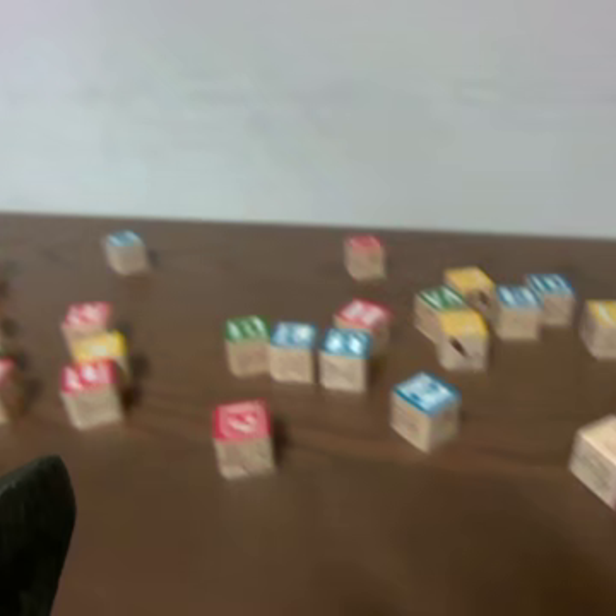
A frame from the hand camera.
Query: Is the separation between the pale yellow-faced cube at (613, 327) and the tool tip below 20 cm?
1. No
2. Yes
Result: 1
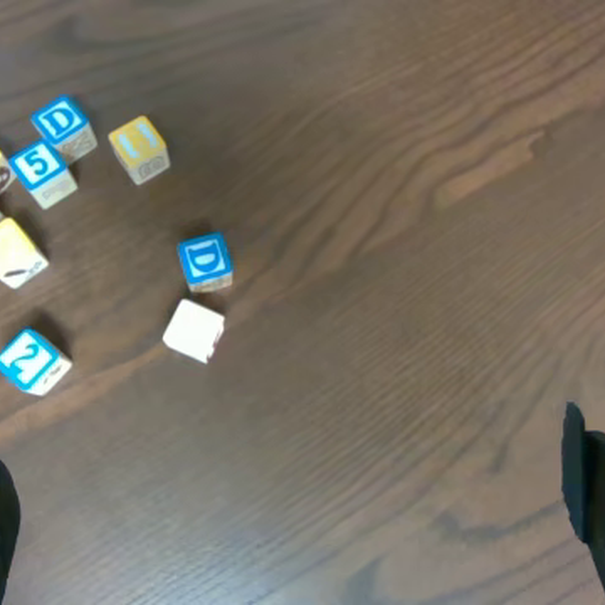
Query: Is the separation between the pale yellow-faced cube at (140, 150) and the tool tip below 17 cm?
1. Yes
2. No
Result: 2
